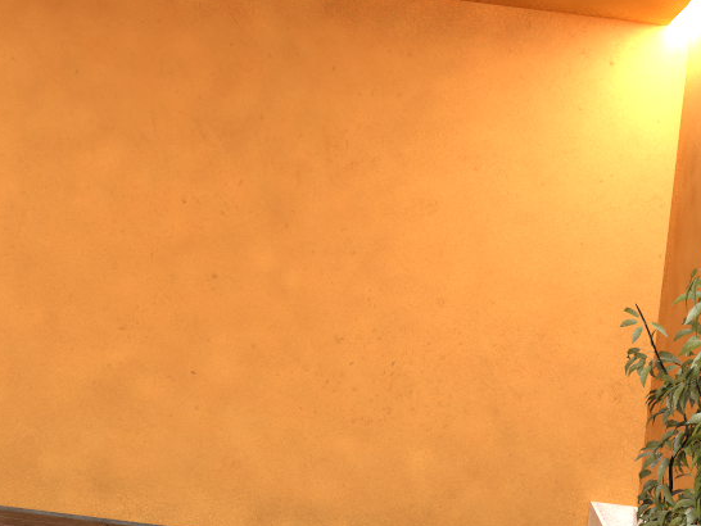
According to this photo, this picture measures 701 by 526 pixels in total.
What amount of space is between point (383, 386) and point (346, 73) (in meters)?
1.71

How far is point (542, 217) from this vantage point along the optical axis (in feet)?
20.0

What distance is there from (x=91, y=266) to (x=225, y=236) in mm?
735

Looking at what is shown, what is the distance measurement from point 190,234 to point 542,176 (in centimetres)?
193

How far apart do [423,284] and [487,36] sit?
1.39m

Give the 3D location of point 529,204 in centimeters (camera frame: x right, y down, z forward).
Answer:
(97, -31, 609)

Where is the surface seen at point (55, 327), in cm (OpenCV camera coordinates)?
(-157, 34, 635)

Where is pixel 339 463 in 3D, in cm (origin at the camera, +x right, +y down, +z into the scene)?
(-5, 107, 621)

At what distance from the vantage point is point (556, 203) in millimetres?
6079

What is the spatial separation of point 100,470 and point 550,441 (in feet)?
7.90

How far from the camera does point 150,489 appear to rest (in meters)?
6.31

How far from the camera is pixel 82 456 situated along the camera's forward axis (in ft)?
20.8

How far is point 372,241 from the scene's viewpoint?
618 cm

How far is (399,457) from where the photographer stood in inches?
243

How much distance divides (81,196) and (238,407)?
55.9 inches

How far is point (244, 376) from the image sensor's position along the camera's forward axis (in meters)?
6.25

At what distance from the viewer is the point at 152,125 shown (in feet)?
20.6

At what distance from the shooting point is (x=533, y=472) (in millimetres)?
6110
